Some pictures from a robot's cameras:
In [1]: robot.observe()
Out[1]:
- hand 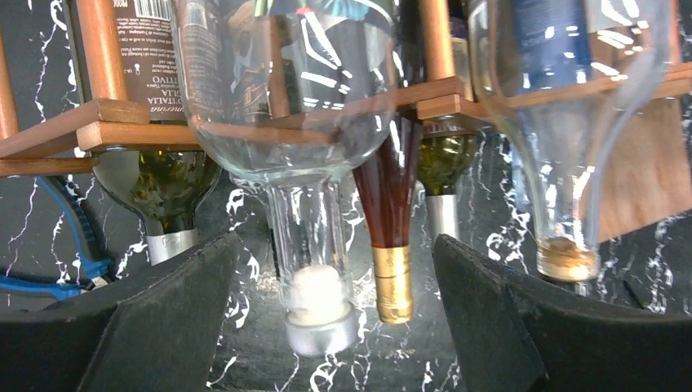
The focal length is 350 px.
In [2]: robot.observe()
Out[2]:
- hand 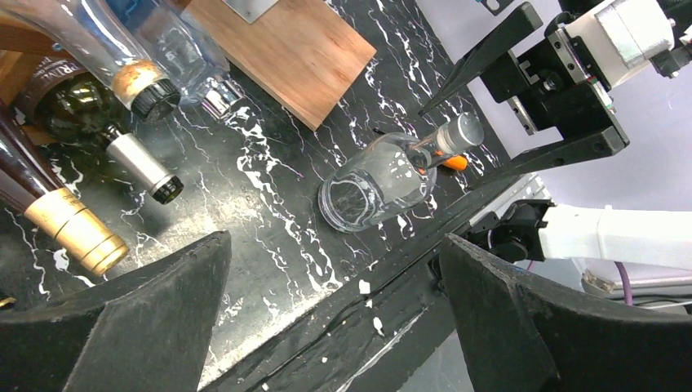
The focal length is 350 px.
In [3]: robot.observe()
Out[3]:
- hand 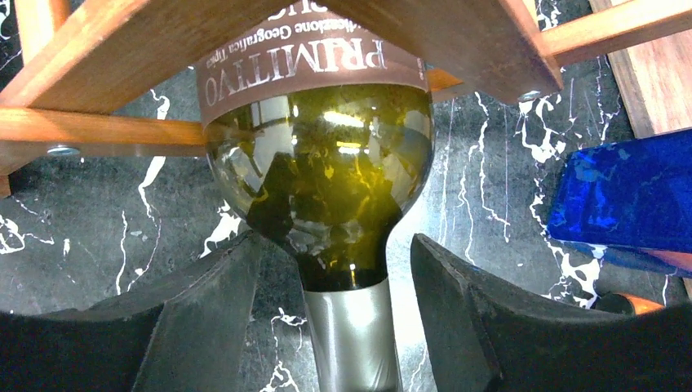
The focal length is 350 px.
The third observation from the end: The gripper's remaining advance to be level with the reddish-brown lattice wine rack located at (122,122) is 30 millimetres.
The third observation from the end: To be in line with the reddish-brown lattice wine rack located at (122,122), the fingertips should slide 84 millimetres to the left.
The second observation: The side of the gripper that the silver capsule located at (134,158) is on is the left.
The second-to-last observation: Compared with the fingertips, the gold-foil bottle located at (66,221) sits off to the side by 182 millimetres to the left.
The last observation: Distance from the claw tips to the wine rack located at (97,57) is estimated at 102 millimetres.
